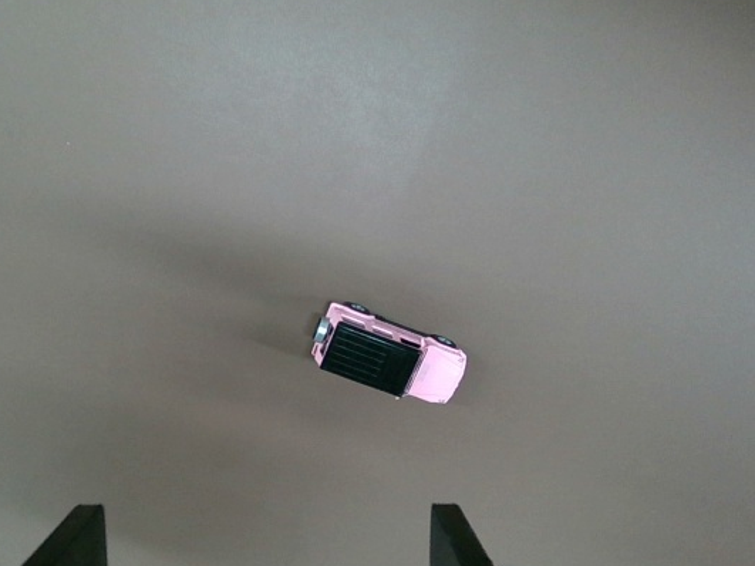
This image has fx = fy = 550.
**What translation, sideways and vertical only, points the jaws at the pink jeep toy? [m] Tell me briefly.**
0.052m right and 0.008m up, then it's aligned.

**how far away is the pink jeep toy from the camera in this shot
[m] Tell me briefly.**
Somewhere near 0.428m.

